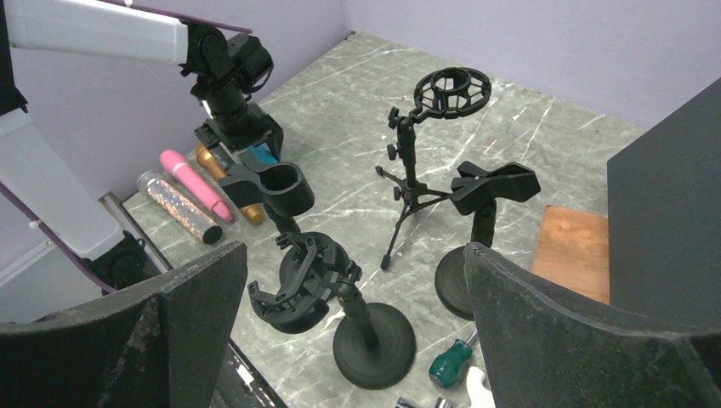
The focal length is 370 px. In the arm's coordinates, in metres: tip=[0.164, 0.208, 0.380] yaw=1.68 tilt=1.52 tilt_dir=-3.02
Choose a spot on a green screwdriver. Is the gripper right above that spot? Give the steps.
Green screwdriver: pixel (446, 369)
Where the gripper would land: (417, 402)
Gap right in the picture ≈ 0.038 m
Gap up in the picture ≈ 0.030 m
Picture right, in the arm's axes = (cos(yaw), sin(yaw)) = (cos(1.68), sin(1.68)) = (-0.109, 0.994)
Picture up, in the arm's axes = (-sin(yaw), cos(yaw)) = (-0.994, -0.109)
Move = gap right × picture right + gap up × picture up = 0.038 × (-0.109, 0.994) + 0.030 × (-0.994, -0.109) = (-0.034, 0.035) m
Goal = tip + move = (0.164, 0.208) + (-0.034, 0.035) = (0.130, 0.243) m
Distance to move = √((-0.034)² + 0.035²) = 0.049 m
Lined up (within 0.02 m)? 0.049 ≥ 0.02, so no
